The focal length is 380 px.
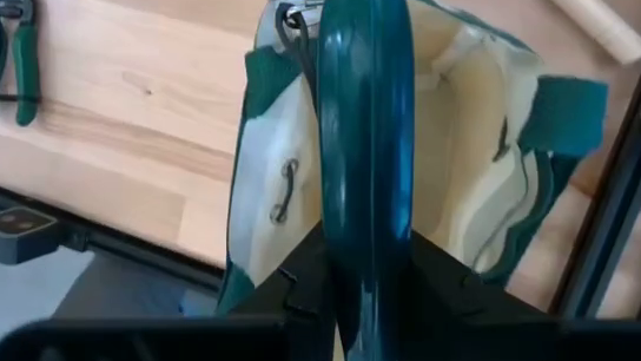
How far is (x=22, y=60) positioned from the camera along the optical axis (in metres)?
0.331

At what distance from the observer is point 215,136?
0.317m

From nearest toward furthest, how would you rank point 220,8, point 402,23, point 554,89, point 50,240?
point 402,23 < point 554,89 < point 220,8 < point 50,240

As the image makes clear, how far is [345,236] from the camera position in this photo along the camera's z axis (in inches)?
3.10

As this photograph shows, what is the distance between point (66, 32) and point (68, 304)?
249 millimetres

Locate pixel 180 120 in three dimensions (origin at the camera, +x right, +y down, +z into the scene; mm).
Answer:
(-116, -50, 321)

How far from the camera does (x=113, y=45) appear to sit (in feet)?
1.066

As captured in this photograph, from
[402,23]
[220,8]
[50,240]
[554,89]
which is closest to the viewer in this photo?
[402,23]

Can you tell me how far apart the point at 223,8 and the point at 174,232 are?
0.191 meters

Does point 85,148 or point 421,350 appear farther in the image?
point 85,148

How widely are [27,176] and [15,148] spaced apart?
0.028 metres

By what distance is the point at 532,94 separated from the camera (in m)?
0.129

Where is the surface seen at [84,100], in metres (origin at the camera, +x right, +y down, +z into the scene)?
(-0.208, -0.070, 0.338)

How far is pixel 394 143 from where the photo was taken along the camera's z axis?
0.074m

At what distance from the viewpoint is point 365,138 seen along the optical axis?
0.243 ft

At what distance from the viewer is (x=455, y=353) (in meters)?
0.061

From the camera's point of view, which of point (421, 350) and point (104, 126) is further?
point (104, 126)

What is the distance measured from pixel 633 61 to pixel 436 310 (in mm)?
257

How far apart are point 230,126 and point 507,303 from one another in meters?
0.278

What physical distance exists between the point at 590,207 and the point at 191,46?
1.059ft

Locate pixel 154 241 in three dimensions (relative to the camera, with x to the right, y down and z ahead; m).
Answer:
(-0.147, 0.054, 0.343)

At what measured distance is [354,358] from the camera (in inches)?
3.36

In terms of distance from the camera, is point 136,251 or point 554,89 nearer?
point 554,89
